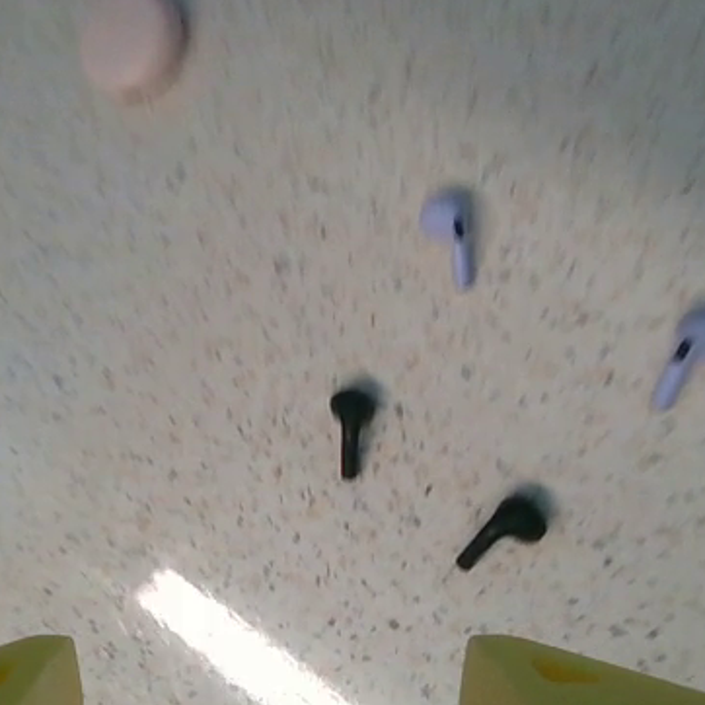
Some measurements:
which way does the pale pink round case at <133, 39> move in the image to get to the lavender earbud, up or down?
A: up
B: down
B
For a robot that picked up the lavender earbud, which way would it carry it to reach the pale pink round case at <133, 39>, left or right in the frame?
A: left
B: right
A
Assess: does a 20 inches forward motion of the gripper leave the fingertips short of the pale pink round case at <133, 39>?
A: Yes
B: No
B
